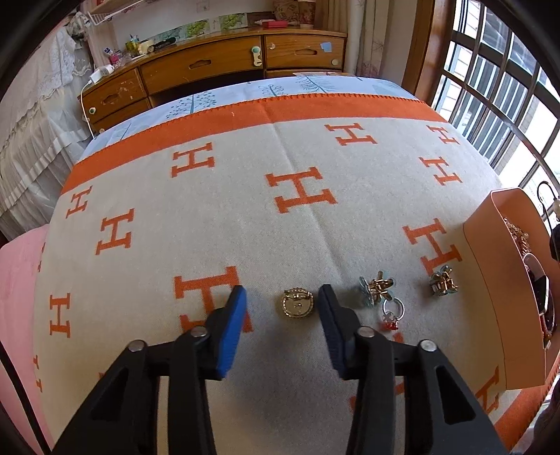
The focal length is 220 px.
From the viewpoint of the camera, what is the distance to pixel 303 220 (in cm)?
15.6

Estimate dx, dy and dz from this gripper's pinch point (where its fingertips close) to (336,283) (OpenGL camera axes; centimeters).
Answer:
(3.7, 0.6, -0.1)

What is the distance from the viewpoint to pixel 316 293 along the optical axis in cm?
12.9

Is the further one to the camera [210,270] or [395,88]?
[395,88]

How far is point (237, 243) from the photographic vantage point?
0.486 feet

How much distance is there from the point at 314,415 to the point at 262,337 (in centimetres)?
5.9

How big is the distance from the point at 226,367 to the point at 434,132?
0.361 metres

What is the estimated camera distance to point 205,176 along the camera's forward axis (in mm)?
184

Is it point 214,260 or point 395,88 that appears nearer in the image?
point 214,260

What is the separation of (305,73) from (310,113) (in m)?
0.552

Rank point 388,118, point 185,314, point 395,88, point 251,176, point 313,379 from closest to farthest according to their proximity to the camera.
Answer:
point 313,379 → point 185,314 → point 251,176 → point 388,118 → point 395,88

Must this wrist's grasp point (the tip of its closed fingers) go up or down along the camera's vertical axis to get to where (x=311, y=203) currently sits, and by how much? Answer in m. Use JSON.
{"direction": "up", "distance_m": 0.061}

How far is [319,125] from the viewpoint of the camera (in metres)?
0.221

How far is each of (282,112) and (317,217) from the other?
6.53 inches

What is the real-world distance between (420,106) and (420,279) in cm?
34.7

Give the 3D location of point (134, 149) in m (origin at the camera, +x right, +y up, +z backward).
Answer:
(-0.194, 0.118, -0.224)

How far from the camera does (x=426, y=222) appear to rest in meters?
0.152

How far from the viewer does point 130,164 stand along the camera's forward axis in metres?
0.207

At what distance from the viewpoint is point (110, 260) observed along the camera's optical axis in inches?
5.67

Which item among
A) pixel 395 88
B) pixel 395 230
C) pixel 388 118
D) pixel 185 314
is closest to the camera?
pixel 185 314

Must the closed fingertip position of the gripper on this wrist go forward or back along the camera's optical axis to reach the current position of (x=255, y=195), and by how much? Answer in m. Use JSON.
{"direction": "forward", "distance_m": 0.039}

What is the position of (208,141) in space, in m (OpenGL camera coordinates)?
(-0.078, 0.107, -0.213)

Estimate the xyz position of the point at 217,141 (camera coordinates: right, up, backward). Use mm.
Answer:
(-66, 104, -211)

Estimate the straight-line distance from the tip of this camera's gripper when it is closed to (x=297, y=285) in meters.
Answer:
0.013

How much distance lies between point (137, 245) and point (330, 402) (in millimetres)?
179

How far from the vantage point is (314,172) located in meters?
0.181
